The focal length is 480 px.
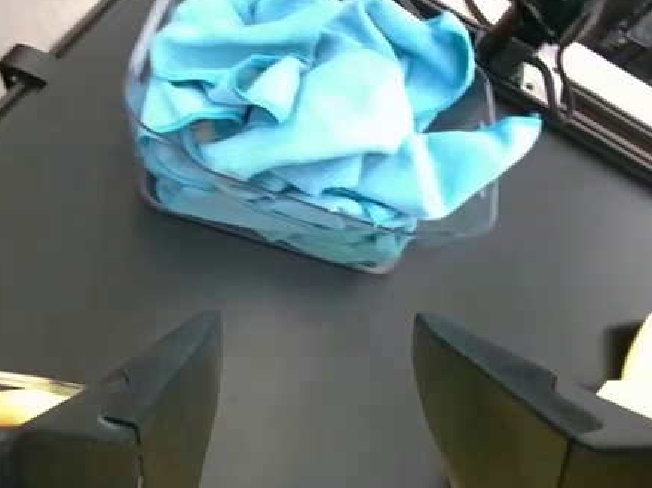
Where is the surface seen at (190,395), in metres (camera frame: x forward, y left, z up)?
(0.075, 0.022, -0.024)

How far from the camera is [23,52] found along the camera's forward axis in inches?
14.40

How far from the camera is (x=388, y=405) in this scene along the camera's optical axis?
1.215ft

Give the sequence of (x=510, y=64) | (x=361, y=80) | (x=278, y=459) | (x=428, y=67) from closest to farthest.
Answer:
(x=361, y=80)
(x=278, y=459)
(x=428, y=67)
(x=510, y=64)

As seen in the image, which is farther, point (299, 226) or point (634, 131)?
point (634, 131)

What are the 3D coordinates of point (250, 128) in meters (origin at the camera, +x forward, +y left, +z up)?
(0.288, 0.046, 0.070)

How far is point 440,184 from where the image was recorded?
1.124ft

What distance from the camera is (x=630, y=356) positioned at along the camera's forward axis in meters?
0.458

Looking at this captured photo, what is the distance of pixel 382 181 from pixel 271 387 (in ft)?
0.538

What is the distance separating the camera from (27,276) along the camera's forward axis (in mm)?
307

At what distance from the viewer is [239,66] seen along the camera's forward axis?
0.915 ft

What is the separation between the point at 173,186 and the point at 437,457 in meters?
0.281

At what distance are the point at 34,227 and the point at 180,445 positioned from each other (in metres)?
0.315

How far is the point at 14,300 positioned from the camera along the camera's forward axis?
29.8 centimetres

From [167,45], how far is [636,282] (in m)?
0.513

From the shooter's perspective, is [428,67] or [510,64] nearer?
[428,67]

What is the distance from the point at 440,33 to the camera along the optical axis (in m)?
0.360

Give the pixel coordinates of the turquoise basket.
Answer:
(452, 221)
